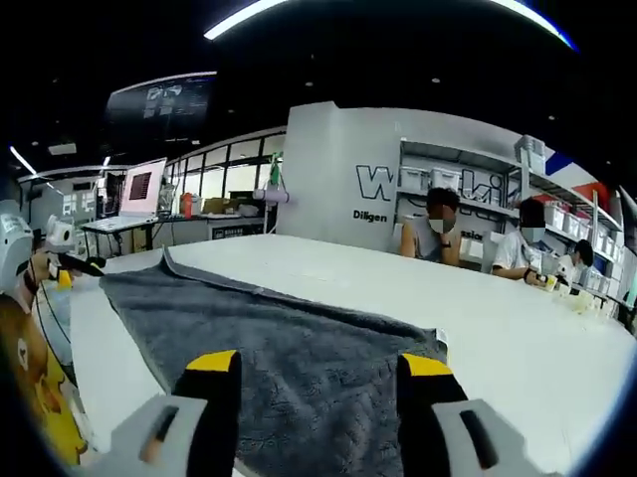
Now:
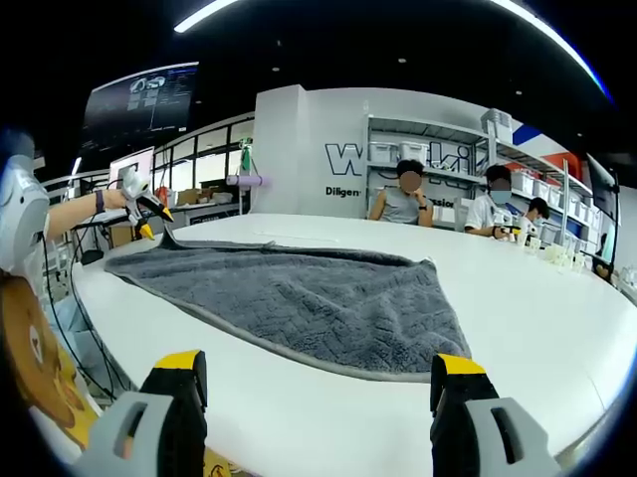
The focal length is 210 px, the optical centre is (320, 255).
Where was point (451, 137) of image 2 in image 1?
[484, 165]
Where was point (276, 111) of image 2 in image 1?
[307, 127]
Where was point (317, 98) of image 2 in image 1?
[350, 117]
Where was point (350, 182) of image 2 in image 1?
[379, 207]
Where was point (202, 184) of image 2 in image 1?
[231, 193]
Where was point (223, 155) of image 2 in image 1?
[254, 167]
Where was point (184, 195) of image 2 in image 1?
[210, 203]
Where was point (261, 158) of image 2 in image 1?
[289, 174]
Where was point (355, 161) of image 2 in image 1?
[386, 185]
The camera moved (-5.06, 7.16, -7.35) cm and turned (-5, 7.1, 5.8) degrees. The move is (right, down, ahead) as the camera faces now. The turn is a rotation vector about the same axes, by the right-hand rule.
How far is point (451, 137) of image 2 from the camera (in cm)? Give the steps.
Match in image 1: (484, 165)
Lens distortion: too large to triangulate
Depth ≈ 231.9 cm
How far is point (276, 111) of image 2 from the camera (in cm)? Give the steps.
Match in image 1: (307, 127)
Lens distortion: too large to triangulate
Depth ≈ 284.6 cm
